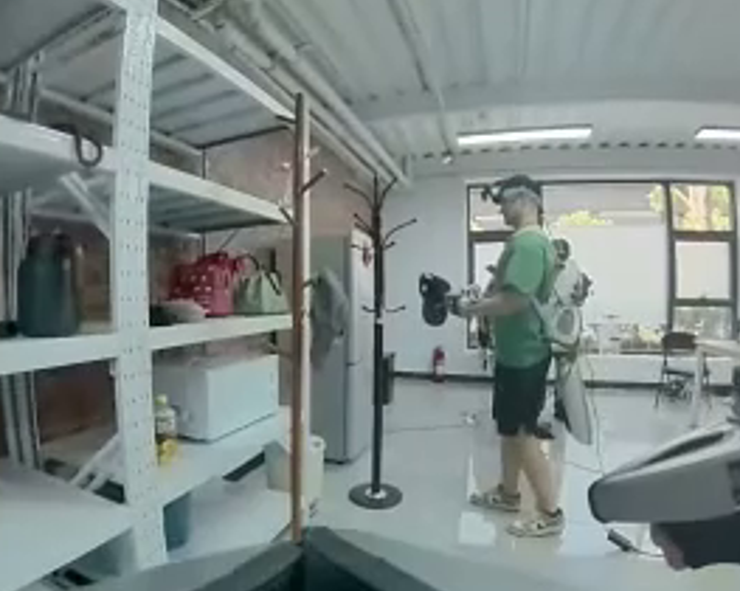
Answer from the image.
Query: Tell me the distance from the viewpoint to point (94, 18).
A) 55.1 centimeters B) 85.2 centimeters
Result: B)
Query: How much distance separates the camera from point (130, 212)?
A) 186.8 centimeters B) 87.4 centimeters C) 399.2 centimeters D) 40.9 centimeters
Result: B)
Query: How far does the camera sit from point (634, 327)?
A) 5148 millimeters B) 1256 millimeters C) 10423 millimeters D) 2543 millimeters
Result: A)
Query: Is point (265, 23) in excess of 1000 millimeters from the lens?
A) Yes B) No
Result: A)
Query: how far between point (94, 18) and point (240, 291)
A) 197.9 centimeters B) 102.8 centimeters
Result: B)
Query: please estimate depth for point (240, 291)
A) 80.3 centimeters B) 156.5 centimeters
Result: B)
